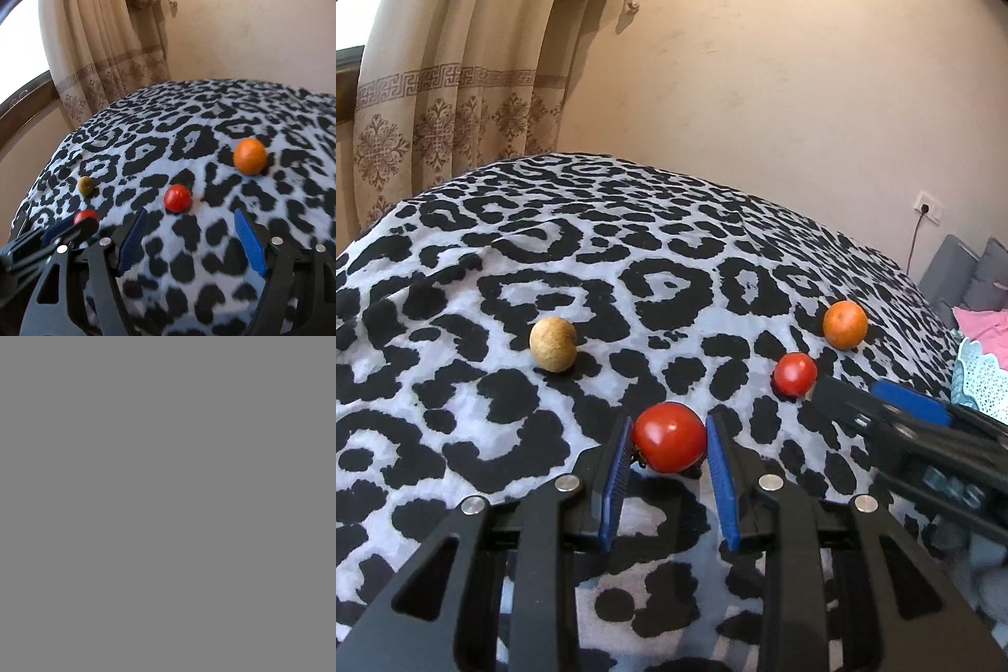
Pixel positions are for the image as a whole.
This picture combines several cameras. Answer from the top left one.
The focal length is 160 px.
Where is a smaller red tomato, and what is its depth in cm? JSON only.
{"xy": [178, 197], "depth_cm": 14.9}
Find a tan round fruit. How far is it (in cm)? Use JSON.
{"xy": [85, 185], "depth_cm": 18.7}
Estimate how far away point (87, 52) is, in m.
0.42
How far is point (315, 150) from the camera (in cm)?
17.1
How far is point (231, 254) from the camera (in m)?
0.12
